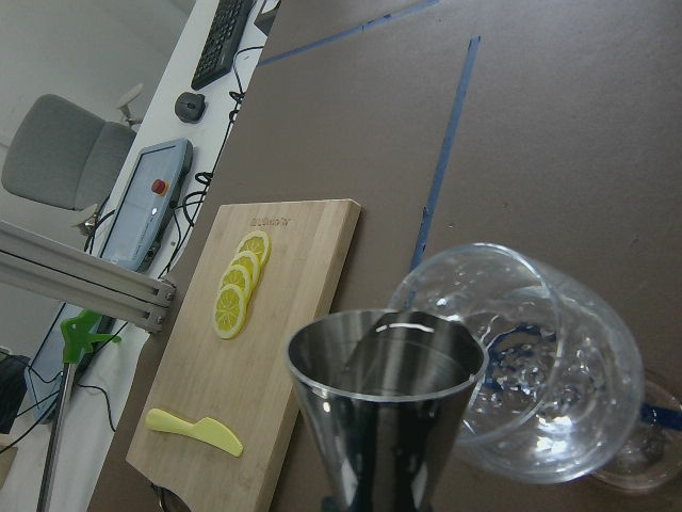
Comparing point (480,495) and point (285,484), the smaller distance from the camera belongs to point (480,495).
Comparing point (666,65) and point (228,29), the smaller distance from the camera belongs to point (666,65).
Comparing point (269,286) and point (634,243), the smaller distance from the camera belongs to point (634,243).
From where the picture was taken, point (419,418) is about 126 mm away.
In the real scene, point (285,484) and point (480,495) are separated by 182 mm, point to point.
